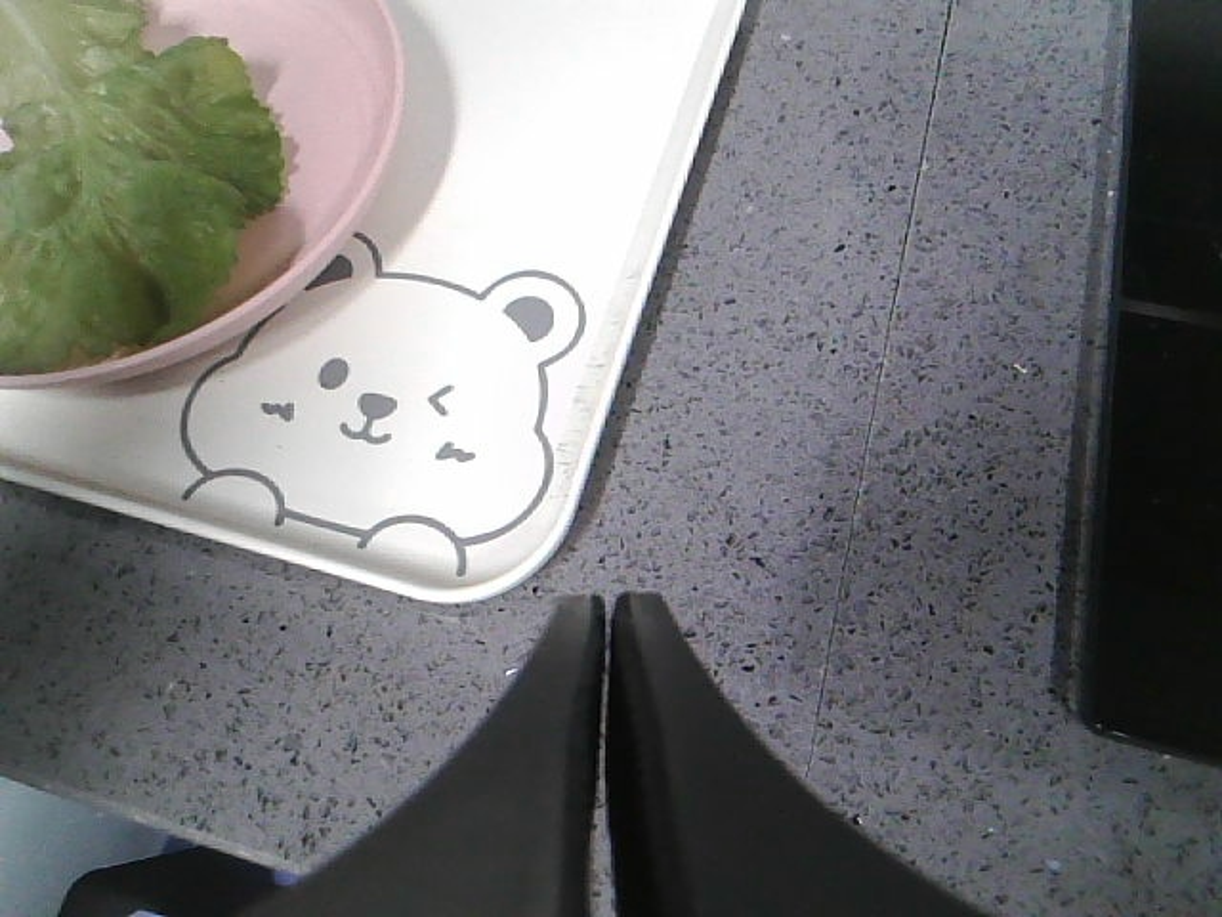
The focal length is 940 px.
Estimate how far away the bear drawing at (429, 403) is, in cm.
29.3
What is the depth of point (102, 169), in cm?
29.0
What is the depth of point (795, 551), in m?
0.254
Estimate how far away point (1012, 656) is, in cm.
23.9
